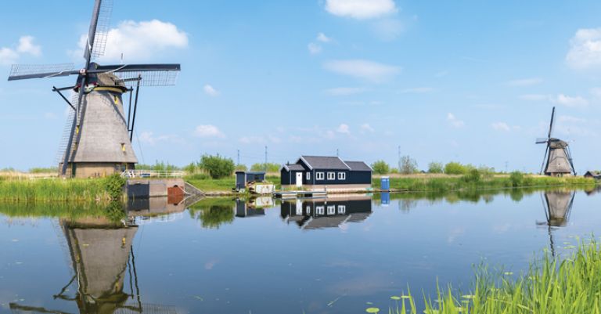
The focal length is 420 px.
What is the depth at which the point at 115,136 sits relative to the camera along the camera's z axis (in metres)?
34.4

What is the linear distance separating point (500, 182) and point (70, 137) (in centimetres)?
5569

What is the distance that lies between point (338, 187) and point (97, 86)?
2607 centimetres

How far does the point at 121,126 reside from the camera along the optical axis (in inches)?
1390

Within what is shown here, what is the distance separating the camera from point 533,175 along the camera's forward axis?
3103 inches

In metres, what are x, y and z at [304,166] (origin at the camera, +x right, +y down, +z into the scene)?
(0.46, 1.01, 45.12)

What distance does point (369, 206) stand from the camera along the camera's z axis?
29.8m

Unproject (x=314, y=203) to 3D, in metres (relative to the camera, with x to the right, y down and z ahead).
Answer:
(1.06, 3.63, 32.44)

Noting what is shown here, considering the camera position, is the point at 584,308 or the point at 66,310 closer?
the point at 584,308

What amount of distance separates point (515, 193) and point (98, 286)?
4557 cm

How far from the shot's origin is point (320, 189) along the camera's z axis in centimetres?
4456

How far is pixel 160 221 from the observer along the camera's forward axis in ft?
67.2

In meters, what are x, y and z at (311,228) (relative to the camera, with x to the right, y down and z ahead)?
(0.47, 3.19, 18.81)

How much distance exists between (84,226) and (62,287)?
9784 mm

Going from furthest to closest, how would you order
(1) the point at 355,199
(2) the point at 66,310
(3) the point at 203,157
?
1. (3) the point at 203,157
2. (1) the point at 355,199
3. (2) the point at 66,310

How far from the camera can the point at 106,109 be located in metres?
34.5

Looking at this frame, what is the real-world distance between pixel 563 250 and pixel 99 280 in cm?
1285

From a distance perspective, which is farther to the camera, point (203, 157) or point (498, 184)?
point (498, 184)

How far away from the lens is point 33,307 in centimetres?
794

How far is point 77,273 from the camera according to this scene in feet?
34.1

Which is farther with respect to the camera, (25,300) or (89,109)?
(89,109)

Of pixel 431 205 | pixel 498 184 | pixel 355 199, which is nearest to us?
pixel 431 205

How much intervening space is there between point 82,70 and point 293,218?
76.3 ft
